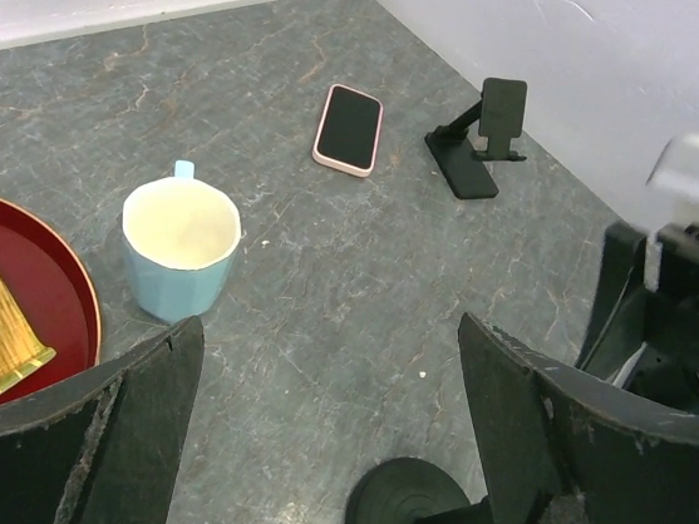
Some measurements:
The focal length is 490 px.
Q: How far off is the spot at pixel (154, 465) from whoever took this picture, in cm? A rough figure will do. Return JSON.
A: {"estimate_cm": 11}
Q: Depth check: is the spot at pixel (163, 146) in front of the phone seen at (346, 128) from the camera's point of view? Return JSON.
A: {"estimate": true}
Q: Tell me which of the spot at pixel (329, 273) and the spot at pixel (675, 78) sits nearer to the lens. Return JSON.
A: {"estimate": "spot at pixel (329, 273)"}
